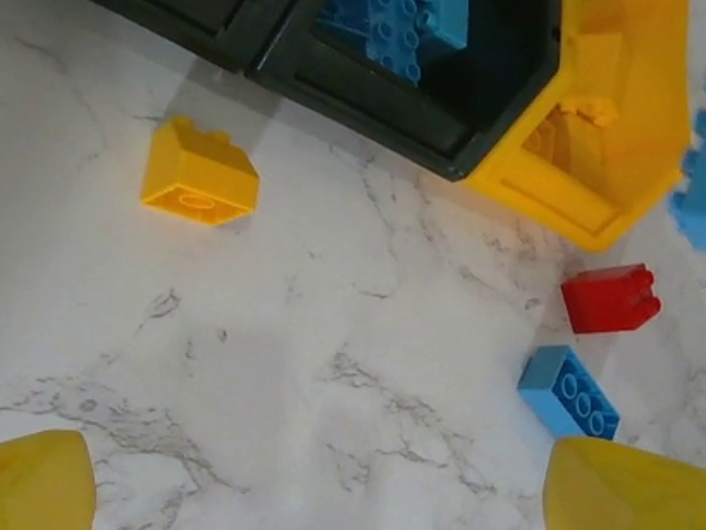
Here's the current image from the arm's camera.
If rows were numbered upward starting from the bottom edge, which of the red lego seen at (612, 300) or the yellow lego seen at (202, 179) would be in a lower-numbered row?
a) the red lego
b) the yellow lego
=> a)
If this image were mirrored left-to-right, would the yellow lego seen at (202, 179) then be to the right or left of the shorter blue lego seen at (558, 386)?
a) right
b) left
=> a)
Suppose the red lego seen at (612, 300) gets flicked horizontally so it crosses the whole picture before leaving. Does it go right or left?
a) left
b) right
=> a)
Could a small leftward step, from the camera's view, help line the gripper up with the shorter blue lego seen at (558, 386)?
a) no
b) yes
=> a)
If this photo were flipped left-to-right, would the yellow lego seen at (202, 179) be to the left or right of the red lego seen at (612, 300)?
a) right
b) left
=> a)
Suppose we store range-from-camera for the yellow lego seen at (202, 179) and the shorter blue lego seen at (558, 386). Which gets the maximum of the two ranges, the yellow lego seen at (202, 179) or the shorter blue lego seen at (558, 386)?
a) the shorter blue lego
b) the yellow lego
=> a)
